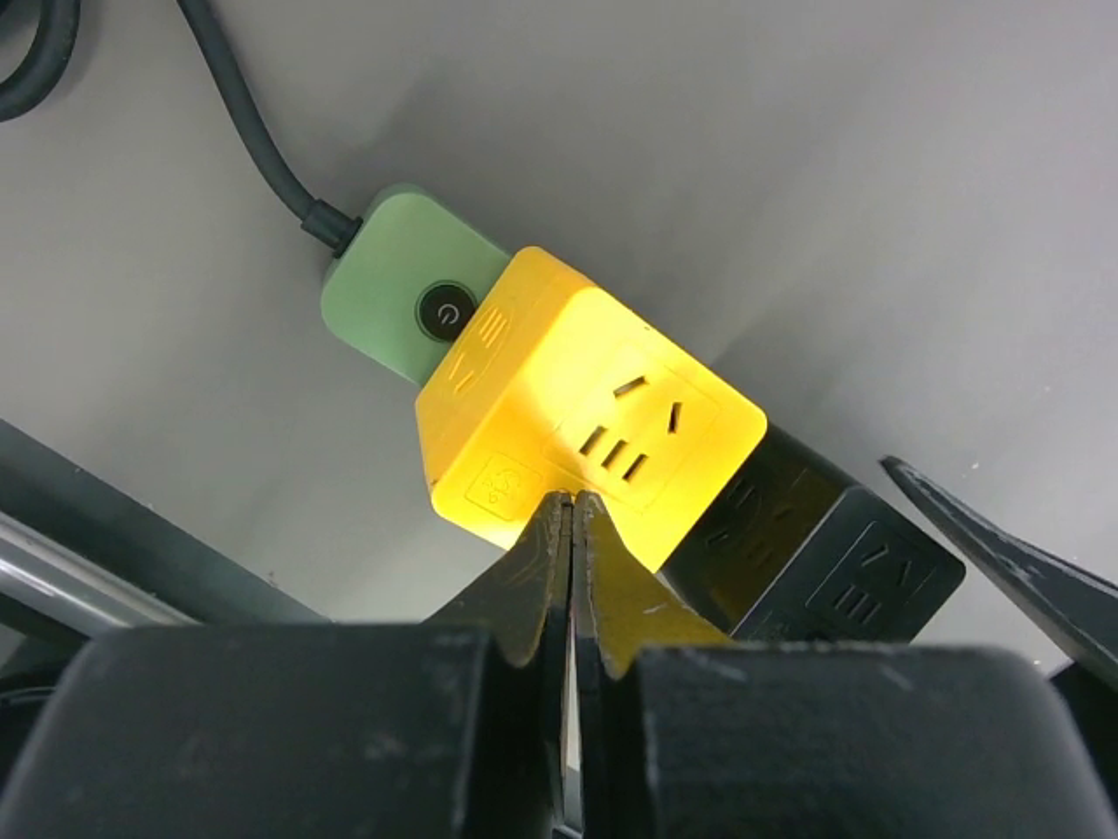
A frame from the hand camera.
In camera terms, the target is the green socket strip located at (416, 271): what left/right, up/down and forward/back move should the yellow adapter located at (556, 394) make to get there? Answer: 0.039 m left, 0.035 m up and 0.044 m forward
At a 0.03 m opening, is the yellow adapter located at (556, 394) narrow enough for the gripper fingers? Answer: nope
